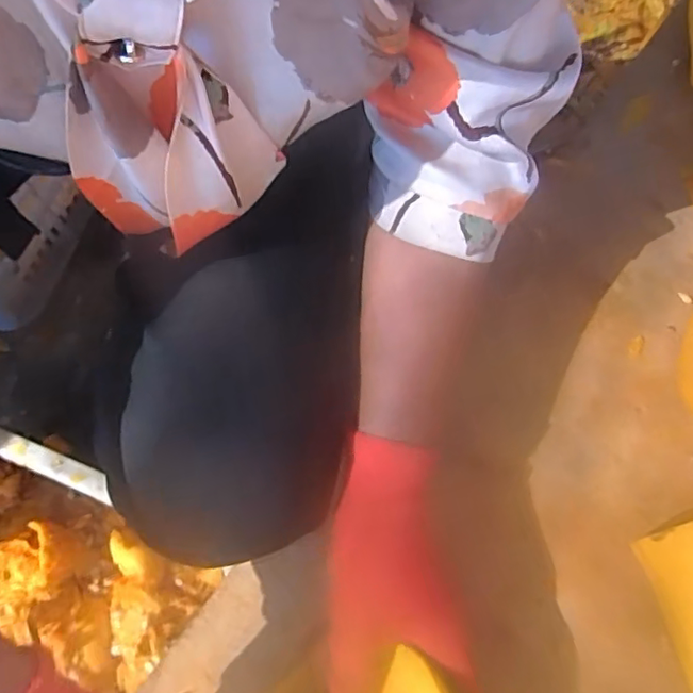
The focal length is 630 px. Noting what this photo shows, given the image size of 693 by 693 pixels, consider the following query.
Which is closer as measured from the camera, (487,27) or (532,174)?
(487,27)

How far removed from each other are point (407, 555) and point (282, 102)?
0.734 feet

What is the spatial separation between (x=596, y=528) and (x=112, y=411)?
0.531 meters

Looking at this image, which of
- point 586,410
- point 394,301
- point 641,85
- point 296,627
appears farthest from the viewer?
point 641,85

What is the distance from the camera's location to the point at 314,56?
0.258m

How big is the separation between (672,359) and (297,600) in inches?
12.21

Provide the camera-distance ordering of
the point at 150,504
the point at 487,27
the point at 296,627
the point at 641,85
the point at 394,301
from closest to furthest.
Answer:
the point at 487,27 < the point at 150,504 < the point at 394,301 < the point at 296,627 < the point at 641,85

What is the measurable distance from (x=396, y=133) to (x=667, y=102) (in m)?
0.340

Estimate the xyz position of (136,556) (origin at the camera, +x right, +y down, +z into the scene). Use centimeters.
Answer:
(-16.1, 15.9, 51.9)

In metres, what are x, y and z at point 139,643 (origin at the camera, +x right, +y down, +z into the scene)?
(-0.146, 0.209, 0.487)

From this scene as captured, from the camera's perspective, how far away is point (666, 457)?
1.406 ft

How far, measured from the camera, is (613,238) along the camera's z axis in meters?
0.480

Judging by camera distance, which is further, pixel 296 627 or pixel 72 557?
pixel 72 557

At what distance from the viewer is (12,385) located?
75.0 centimetres

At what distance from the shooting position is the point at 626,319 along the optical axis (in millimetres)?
465

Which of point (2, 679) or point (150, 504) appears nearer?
point (2, 679)

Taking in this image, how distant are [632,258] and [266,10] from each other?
36.0 centimetres

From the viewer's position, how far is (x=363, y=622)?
1.046ft

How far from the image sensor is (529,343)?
45.5 centimetres

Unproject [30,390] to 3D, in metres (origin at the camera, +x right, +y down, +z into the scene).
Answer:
(-0.361, 0.045, 0.749)

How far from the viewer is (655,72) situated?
1.725ft

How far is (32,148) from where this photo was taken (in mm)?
283

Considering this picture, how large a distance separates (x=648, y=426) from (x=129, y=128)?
37.9cm
